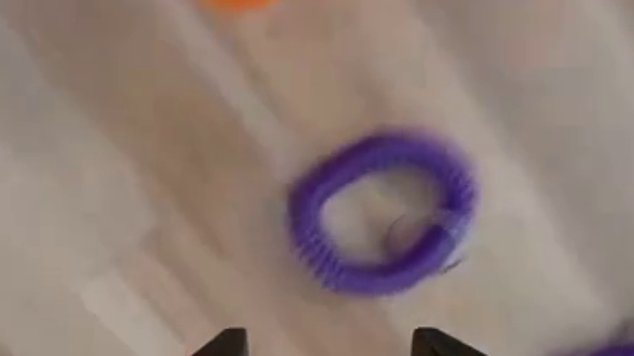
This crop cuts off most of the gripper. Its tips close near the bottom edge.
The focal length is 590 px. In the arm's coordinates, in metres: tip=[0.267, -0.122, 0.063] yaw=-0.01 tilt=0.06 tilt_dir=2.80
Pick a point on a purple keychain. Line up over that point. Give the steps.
Purple keychain: pixel (382, 213)
Going straight down, the gripper lands at: (332, 227)
Offset right in the image ~ 0.016 m
Offset up in the image ~ 0.003 m
Image right, in the arm's axes = (cos(yaw), sin(yaw)) = (cos(-0.01), sin(-0.01)) = (1.000, -0.010)
Image up, in the arm's axes = (-sin(yaw), cos(yaw)) = (0.010, 1.000)
Move = offset right * image right + offset up * image up = 0.016 * (1.000, -0.010) + 0.003 * (0.010, 1.000) = (0.016, 0.003) m
New position = tip + move = (0.267, -0.122) + (0.016, 0.003) = (0.283, -0.119) m
Distance to move = sqrt(0.016**2 + 0.003**2) = 0.016 m
Lined up before moving (within 0.02 m)? 0.016 < 0.02, so yes
